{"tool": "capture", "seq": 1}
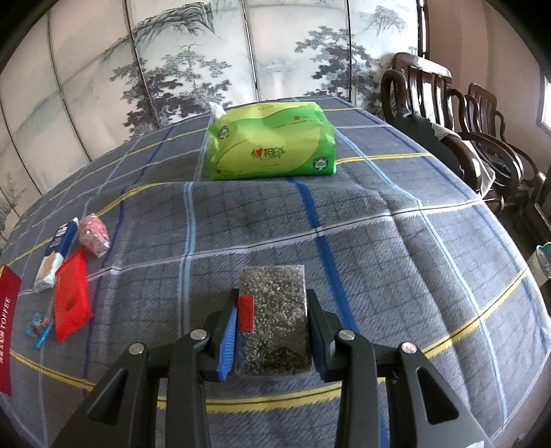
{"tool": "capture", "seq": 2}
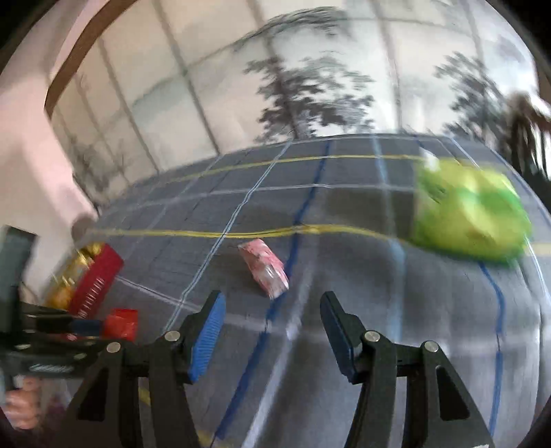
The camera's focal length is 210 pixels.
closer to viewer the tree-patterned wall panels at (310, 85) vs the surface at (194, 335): The surface at (194, 335)
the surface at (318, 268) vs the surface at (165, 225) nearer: The surface at (318, 268)
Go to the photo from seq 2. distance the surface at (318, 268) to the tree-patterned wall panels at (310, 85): 35in
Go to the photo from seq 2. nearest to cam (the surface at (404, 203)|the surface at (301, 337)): The surface at (301, 337)
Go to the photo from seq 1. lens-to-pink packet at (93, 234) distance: 6in
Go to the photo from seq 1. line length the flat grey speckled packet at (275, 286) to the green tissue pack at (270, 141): 6in
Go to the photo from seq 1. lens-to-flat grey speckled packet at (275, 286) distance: 4in
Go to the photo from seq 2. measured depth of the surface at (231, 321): 7in
